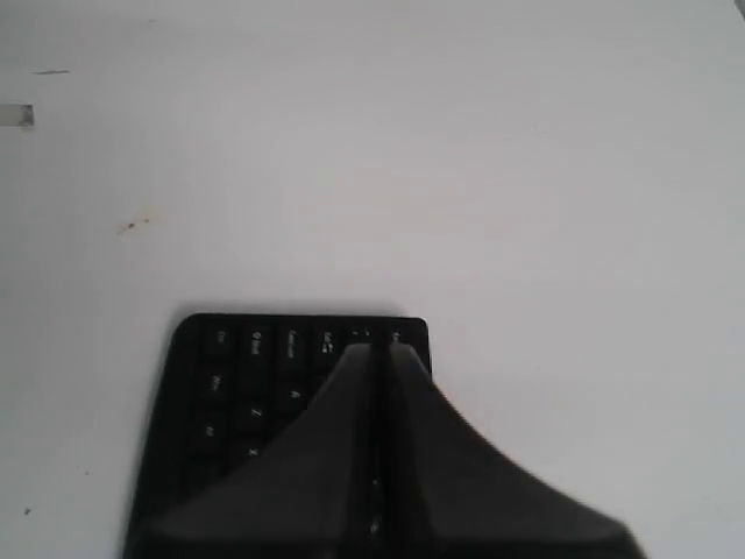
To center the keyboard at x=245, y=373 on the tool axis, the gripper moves 66 mm left and 89 mm down.
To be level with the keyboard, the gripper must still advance 160 mm.
